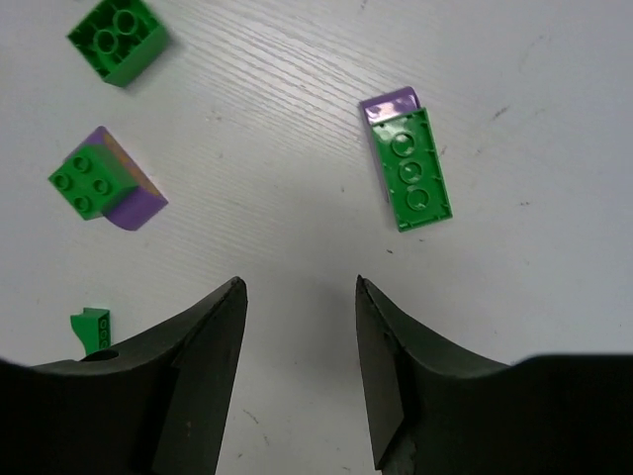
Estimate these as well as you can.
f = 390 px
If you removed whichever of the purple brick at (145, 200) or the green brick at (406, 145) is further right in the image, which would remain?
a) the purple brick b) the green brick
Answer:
a
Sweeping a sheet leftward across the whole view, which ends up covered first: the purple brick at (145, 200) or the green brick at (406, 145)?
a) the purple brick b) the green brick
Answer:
b
